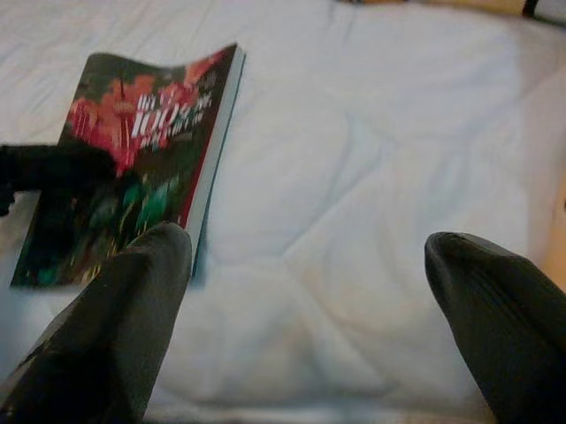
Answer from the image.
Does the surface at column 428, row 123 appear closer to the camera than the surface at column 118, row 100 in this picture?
yes
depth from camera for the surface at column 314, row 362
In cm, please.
18
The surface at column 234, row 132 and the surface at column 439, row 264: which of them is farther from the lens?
surface at column 234, row 132
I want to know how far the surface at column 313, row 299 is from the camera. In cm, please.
18
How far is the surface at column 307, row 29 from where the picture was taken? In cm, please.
27
